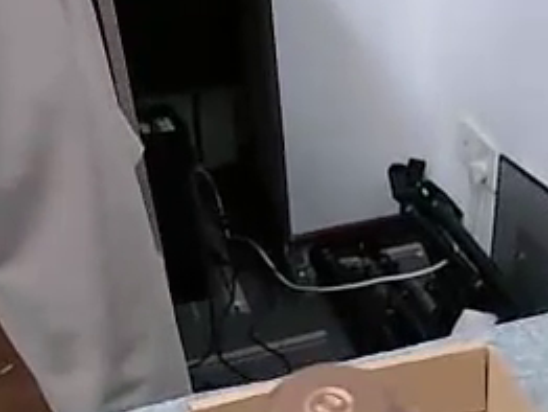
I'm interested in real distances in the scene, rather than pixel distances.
distance between the spot at pixel <295, 258> and the spot at pixel <78, 348> ... 1.01 m
more distant of the spot at pixel <329, 145> / the spot at pixel <78, 348> ... The spot at pixel <329, 145>
spatial distance the spot at pixel <260, 231> to the spot at pixel <285, 55> ... 0.37 m
depth to the spot at pixel <270, 9> ... 1.68 m
the spot at pixel <260, 162> distance from the spot at pixel <329, 145> ... 0.14 m
camera depth of the spot at pixel <295, 258> ... 1.84 m
depth of the spot at pixel <285, 55> ... 1.74 m
